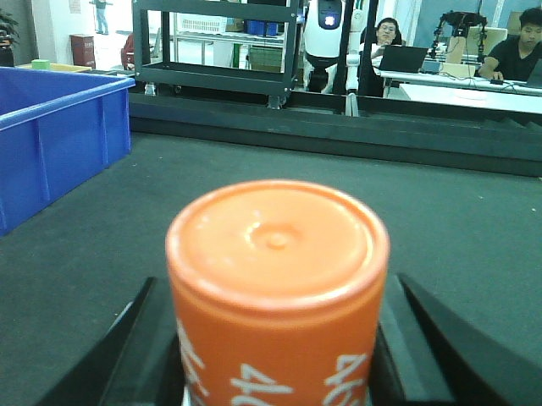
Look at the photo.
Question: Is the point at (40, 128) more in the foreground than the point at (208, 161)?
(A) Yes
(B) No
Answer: A

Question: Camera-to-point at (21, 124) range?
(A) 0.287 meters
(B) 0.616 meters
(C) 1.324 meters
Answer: B

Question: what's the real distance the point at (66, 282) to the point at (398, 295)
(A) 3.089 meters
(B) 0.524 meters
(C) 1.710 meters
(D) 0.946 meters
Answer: B

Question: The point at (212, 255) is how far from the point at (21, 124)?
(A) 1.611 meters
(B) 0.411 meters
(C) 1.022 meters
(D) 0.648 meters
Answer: D

